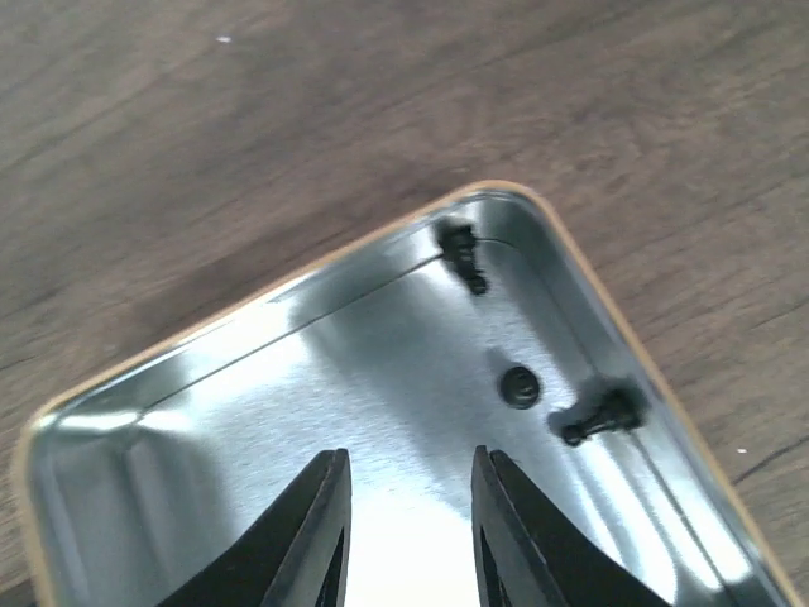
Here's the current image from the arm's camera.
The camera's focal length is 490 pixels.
The tin at pixel [177, 405] sideways from the fingers: how far? In centimetres, please. Format: JSON Use signs: + is right.
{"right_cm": -9.7}
